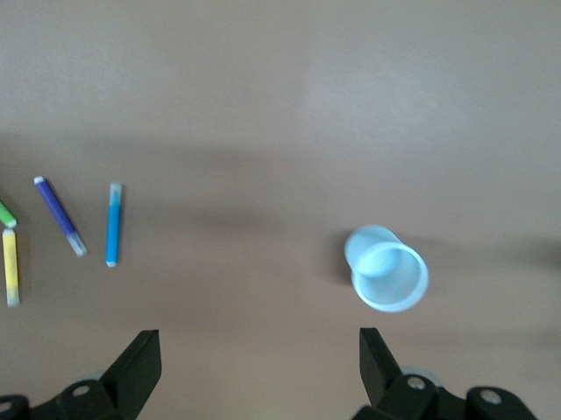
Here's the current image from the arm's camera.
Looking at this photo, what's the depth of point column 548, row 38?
About 43.1 cm

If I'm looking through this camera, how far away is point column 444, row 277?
About 51.6 cm

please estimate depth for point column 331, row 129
About 47.4 cm

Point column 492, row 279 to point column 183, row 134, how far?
About 51.0 cm

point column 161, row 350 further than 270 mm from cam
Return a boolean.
True

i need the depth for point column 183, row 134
About 48.7 cm

